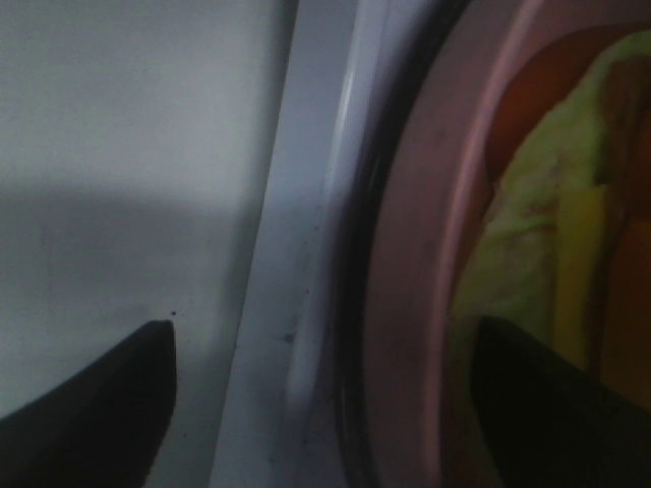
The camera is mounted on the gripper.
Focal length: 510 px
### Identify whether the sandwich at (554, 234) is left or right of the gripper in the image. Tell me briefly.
My answer: right.

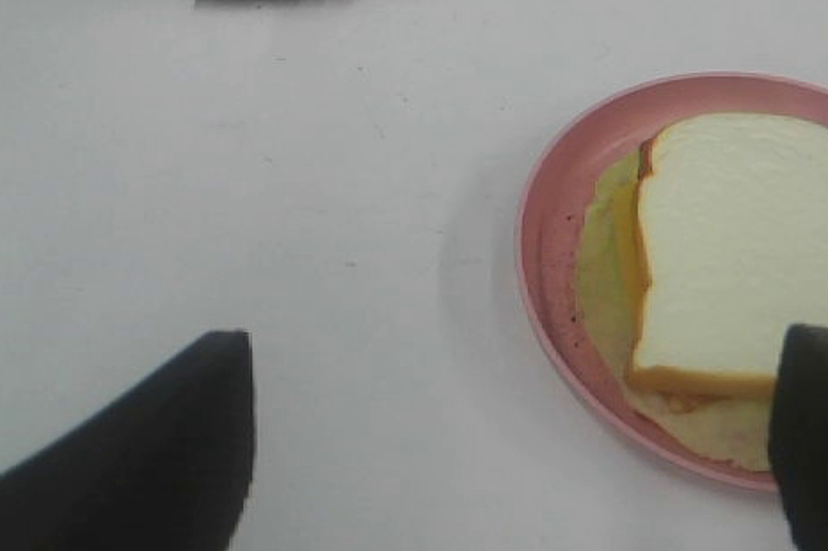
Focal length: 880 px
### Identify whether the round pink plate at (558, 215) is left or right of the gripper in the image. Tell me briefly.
My answer: right.

